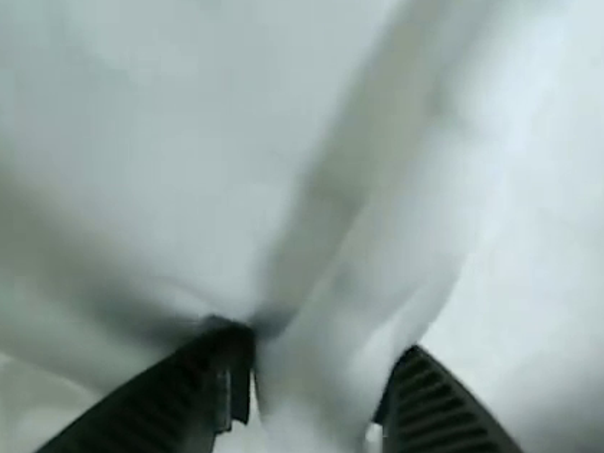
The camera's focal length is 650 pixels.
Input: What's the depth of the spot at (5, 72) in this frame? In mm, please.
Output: The spot at (5, 72) sits about 92 mm away.
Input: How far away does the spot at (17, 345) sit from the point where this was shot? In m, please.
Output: Approximately 0.125 m.
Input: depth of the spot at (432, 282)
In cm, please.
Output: That's 11.7 cm.
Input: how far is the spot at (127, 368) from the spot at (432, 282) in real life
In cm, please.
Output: Best guess: 6.3 cm.
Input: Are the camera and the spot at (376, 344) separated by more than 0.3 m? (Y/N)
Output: N
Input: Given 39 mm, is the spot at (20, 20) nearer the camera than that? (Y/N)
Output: N
